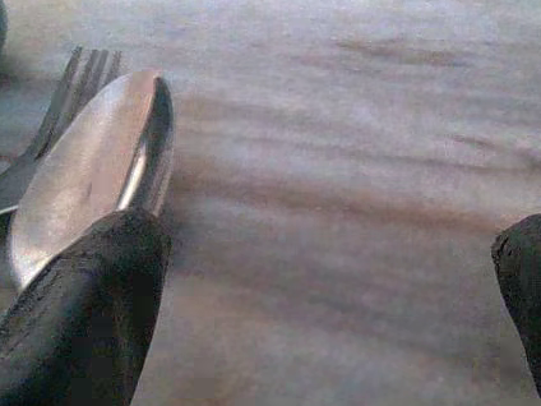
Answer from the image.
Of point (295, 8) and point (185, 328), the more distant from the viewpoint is point (295, 8).
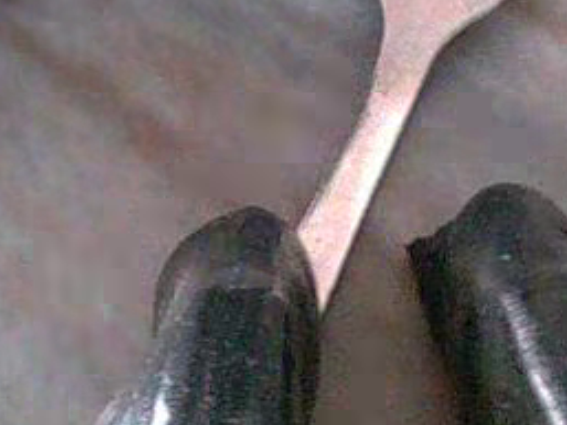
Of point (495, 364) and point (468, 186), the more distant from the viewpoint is point (468, 186).
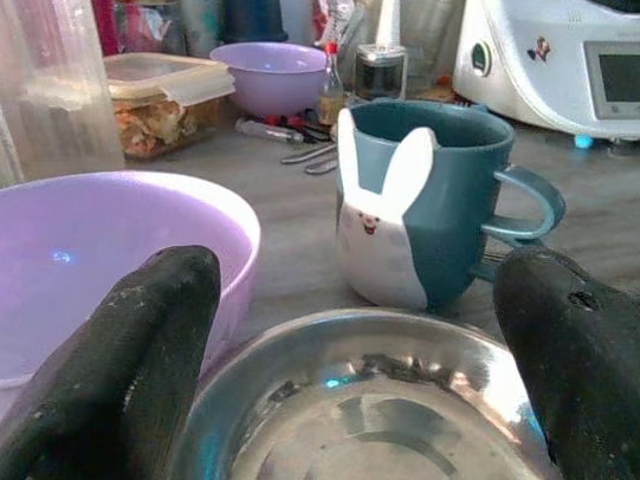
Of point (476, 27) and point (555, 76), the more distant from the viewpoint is point (476, 27).
